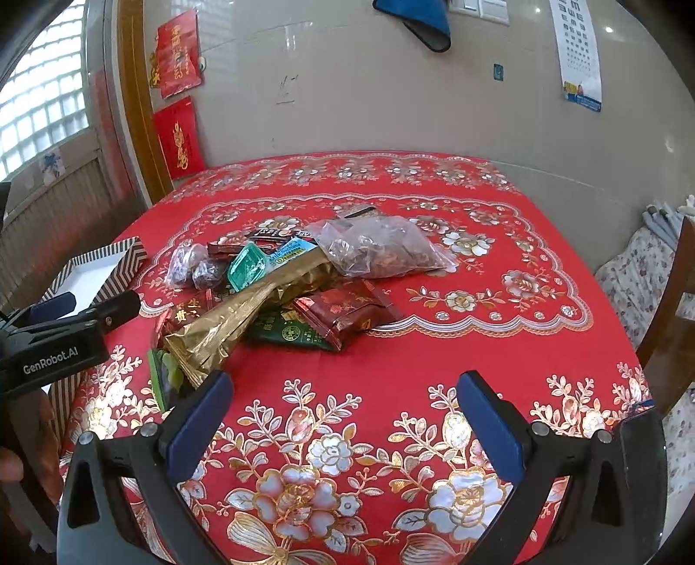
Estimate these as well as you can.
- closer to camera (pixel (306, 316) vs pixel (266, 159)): pixel (306, 316)
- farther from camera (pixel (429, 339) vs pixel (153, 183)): pixel (153, 183)
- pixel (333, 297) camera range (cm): 20.2
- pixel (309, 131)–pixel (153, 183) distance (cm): 54.2
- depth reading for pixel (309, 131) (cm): 61.6
